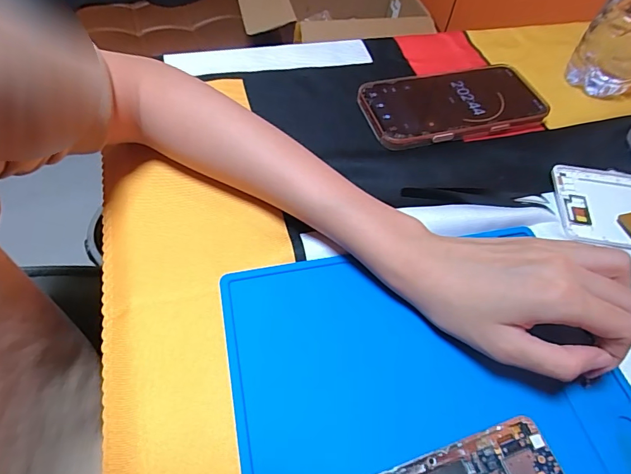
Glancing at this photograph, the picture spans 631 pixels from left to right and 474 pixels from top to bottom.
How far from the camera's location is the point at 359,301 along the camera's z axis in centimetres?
27.4

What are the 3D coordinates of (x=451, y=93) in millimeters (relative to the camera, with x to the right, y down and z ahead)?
(126, -133, 386)

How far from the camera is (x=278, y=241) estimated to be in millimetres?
292

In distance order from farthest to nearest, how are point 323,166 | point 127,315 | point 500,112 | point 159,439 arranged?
point 500,112
point 323,166
point 127,315
point 159,439

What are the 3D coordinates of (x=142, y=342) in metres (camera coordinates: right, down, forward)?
(-0.102, 0.062, 0.246)

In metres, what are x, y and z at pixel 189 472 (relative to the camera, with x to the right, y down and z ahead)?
(-0.063, 0.118, 0.209)

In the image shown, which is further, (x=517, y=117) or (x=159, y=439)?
(x=517, y=117)

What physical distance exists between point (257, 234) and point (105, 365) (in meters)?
0.124

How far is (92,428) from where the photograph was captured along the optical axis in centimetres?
33.0

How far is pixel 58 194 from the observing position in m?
1.129

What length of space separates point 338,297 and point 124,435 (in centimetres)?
14.4

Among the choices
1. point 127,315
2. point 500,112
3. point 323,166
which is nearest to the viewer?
point 127,315

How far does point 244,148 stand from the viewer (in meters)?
0.274

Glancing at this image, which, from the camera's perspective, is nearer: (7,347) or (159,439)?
(159,439)

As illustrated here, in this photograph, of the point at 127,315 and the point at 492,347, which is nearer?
the point at 492,347

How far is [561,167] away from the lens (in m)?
0.343

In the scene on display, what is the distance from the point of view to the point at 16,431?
0.285m

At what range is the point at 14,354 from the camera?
27.9 centimetres

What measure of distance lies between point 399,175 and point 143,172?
0.653ft

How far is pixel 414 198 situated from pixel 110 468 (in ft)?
0.838

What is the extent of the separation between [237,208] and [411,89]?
20.3 cm

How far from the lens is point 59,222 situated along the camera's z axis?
44.61 inches

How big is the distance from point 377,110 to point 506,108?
11.5 cm
